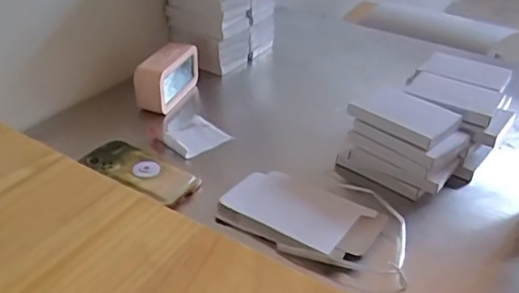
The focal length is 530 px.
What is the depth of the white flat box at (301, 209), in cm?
65.4
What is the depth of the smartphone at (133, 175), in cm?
70.9
